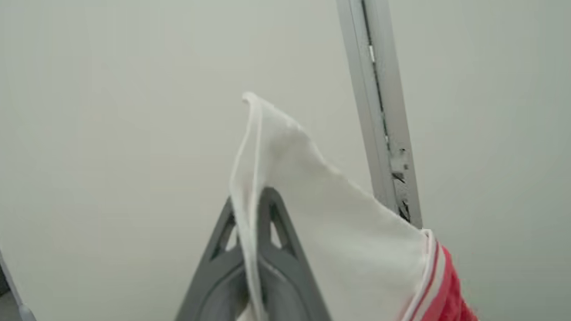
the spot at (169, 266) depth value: 799 millimeters
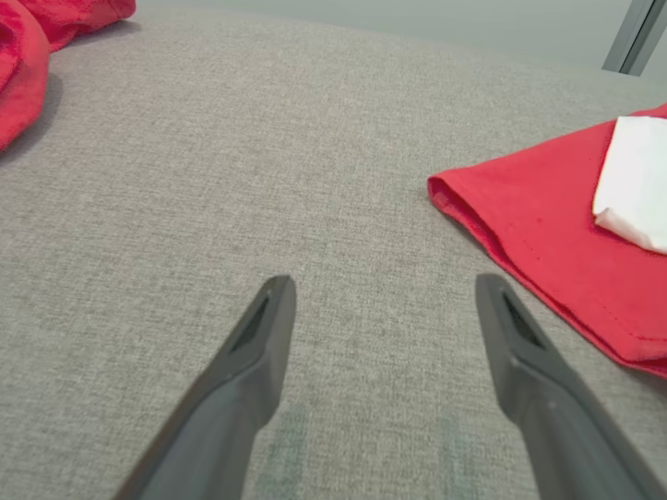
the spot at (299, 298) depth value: 164 millimeters
